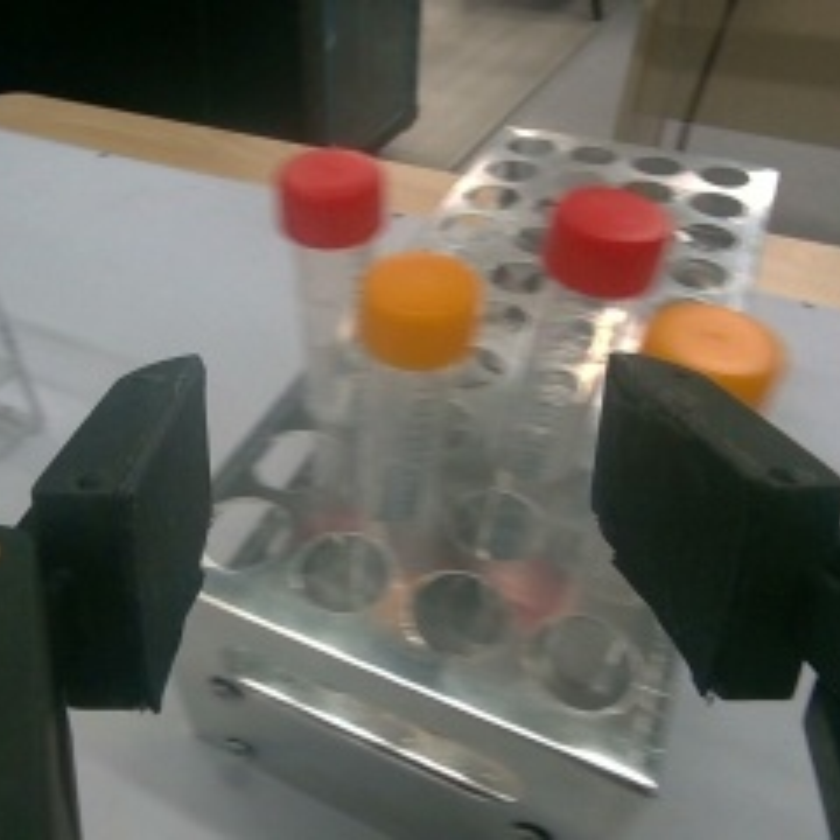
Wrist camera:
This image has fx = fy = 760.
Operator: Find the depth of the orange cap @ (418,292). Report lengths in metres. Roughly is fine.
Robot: It's roughly 0.13 metres from the lens.
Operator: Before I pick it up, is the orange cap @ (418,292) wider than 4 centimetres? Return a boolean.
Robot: False
